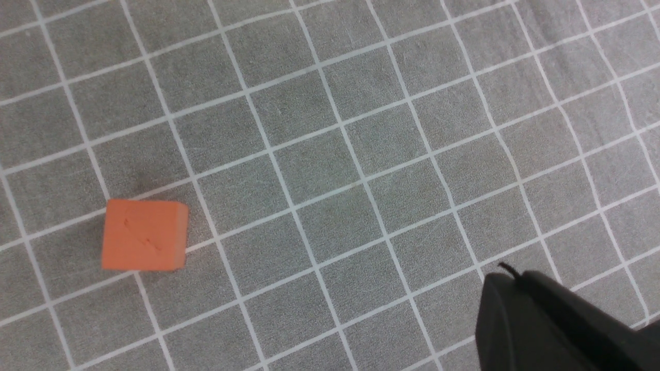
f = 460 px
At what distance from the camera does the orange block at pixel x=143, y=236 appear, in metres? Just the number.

0.235

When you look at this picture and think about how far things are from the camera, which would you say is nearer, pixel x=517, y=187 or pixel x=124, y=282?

pixel x=124, y=282

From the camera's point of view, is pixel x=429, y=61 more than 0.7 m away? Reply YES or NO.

NO

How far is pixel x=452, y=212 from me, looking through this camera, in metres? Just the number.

0.298

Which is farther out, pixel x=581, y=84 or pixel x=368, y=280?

pixel x=581, y=84

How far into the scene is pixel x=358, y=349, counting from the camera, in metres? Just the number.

0.276

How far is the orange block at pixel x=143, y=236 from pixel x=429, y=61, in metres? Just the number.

0.206

